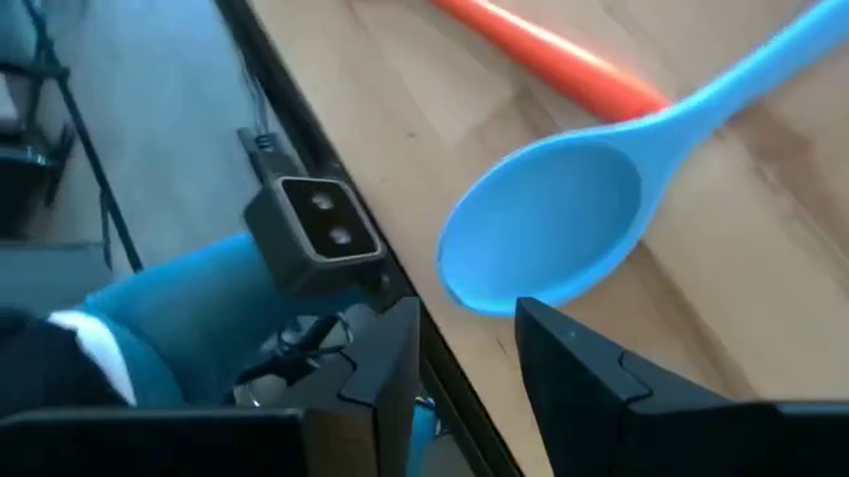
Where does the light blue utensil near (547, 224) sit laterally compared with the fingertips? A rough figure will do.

3 centimeters right

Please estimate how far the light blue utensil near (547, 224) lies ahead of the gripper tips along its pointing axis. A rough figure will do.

6 centimeters

